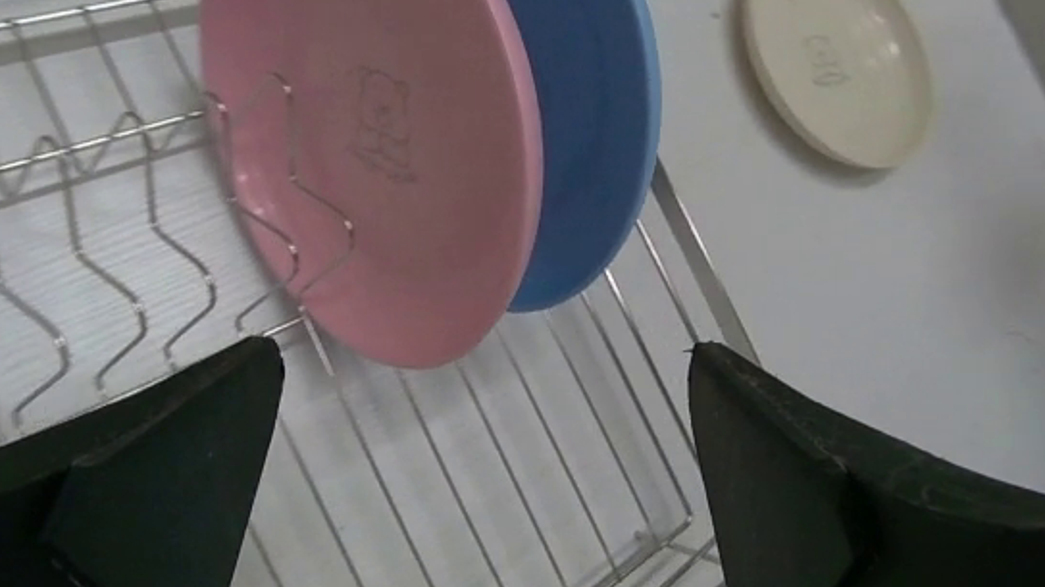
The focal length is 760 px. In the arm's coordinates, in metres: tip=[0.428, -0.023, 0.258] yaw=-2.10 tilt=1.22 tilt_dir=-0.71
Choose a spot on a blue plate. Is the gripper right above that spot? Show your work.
Blue plate: at (589, 93)
Going straight down, the gripper lands at: (284, 442)
Error right in the image ≈ 0.077 m
Error up in the image ≈ 0.120 m
Image right, in the arm's axes = (cos(yaw), sin(yaw)) = (cos(-2.10), sin(-2.10)) = (-0.505, -0.863)
Image up, in the arm's axes = (-sin(yaw), cos(yaw)) = (0.863, -0.505)
Move = error right · image right + error up · image up = 0.077 · (-0.505, -0.863) + 0.120 · (0.863, -0.505) = (0.065, -0.127) m
Goal = tip + move = (0.428, -0.023) + (0.065, -0.127) = (0.493, -0.150) m
Distance to move = √(0.065² + (-0.127)²) = 0.143 m
Lined up (within 0.02 m)? 0.143 ≥ 0.02, so no
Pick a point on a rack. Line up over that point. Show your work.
Rack: at (484, 516)
Going straight down, the gripper lands at: (284, 442)
Error right in the image ≈ 0.104 m
Error up in the image ≈ -0.034 m
Image right, in the arm's axes = (cos(yaw), sin(yaw)) = (cos(-2.10), sin(-2.10)) = (-0.505, -0.863)
Image up, in the arm's axes = (-sin(yaw), cos(yaw)) = (0.863, -0.505)
Move = error right · image right + error up · image up = 0.104 · (-0.505, -0.863) + (-0.034) · (0.863, -0.505) = (-0.082, -0.073) m
Goal = tip + move = (0.428, -0.023) + (-0.082, -0.073) = (0.346, -0.096) m
Distance to move = √((-0.082)² + (-0.073)²) = 0.110 m
Lined up to begin with (within 0.02 m)? 0.110 ≥ 0.02, so no
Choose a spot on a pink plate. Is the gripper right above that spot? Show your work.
Pink plate: at (378, 93)
Going straight down, the gripper lands at: (284, 442)
Error right in the image ≈ 0.006 m
Error up in the image ≈ 0.125 m
Image right, in the arm's axes = (cos(yaw), sin(yaw)) = (cos(-2.10), sin(-2.10)) = (-0.505, -0.863)
Image up, in the arm's axes = (-sin(yaw), cos(yaw)) = (0.863, -0.505)
Move = error right · image right + error up · image up = 0.006 · (-0.505, -0.863) + 0.125 · (0.863, -0.505) = (0.105, -0.068) m
Goal = tip + move = (0.428, -0.023) + (0.105, -0.068) = (0.533, -0.091) m
Distance to move = √(0.105² + (-0.068)²) = 0.125 m
Lined up (within 0.02 m)? 0.125 ≥ 0.02, so no
